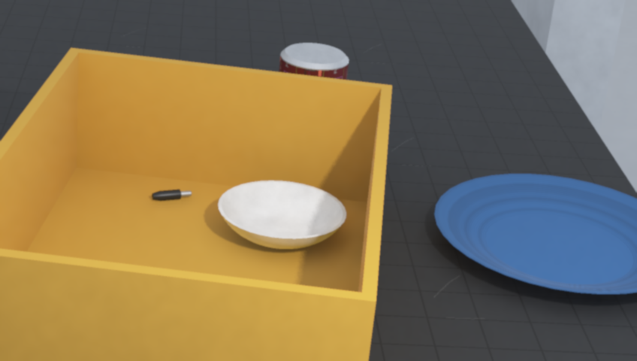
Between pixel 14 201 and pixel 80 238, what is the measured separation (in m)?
0.10

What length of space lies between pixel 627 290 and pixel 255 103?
377 mm

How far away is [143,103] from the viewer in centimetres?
124.0

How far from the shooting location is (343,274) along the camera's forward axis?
113.2cm

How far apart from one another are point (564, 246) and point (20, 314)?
539mm

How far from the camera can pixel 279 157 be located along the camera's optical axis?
125.2 cm

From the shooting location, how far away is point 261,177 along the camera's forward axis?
1.26m

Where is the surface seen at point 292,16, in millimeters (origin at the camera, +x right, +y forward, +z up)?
(-34, 1765, 218)

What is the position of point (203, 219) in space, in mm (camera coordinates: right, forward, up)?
(-104, 1200, -35)

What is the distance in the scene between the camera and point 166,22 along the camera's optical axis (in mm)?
1694

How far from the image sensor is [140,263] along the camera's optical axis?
1115mm

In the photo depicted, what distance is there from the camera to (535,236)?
123.0 cm

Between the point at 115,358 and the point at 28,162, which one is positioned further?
the point at 28,162

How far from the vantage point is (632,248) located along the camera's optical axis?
122.4cm

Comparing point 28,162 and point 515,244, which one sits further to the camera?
point 515,244

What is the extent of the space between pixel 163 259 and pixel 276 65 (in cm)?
51.1

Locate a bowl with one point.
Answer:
[282, 213]

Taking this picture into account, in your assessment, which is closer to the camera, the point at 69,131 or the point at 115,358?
the point at 115,358
